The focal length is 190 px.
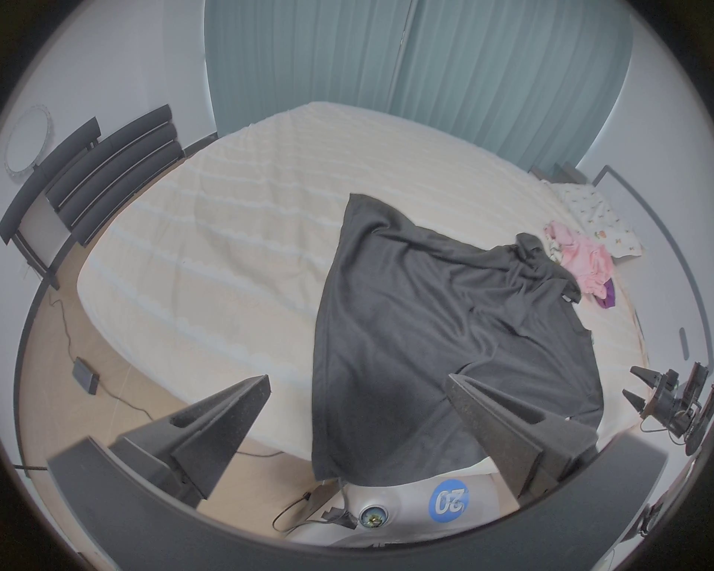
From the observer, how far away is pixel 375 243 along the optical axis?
0.930 feet

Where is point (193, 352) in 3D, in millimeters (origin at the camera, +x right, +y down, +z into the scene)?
(-183, 76, 170)

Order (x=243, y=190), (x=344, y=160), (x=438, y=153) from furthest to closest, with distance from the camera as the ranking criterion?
(x=438, y=153), (x=344, y=160), (x=243, y=190)

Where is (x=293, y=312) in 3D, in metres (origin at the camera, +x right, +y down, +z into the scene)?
(-0.072, 0.031, 0.214)

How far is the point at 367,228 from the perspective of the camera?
11.55 inches

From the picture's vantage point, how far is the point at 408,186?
413 millimetres

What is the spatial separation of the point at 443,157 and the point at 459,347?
0.688 metres

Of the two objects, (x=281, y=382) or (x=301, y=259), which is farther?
(x=301, y=259)

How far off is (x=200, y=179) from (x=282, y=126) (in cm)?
41.7

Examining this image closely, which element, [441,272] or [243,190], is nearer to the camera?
[441,272]

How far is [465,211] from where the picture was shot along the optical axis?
401 mm

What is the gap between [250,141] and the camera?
0.456 meters

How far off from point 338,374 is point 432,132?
1.180 m

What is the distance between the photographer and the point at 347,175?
0.394 meters

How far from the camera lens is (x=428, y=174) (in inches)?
18.66

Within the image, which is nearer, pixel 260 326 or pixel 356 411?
pixel 356 411

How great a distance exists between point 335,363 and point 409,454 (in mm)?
121

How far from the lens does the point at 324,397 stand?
0.170 m

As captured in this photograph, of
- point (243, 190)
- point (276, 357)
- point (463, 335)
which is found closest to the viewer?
point (276, 357)

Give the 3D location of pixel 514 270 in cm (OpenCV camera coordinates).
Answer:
(30.5, -2.8, 30.7)

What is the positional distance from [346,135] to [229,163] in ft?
1.288

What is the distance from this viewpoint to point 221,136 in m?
1.496

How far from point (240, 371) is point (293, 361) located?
59mm
